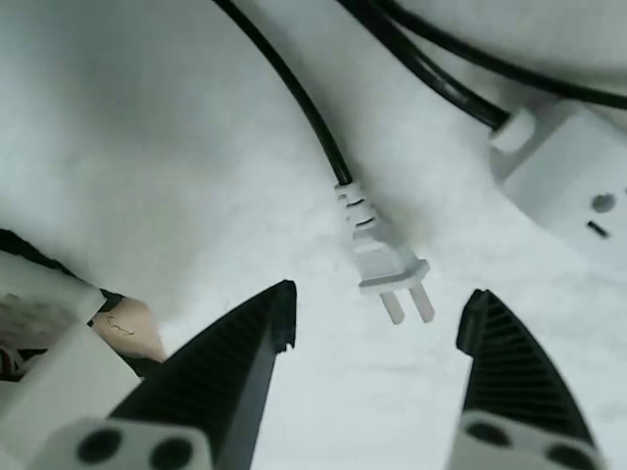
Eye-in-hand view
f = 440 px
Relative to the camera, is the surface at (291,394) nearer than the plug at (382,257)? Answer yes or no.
No.
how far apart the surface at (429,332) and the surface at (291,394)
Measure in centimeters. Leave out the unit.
7.2
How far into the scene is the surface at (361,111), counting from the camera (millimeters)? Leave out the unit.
131
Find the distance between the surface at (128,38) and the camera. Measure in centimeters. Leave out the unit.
12.9
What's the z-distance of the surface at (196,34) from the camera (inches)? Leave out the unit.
5.0
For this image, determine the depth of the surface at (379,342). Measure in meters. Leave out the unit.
0.179
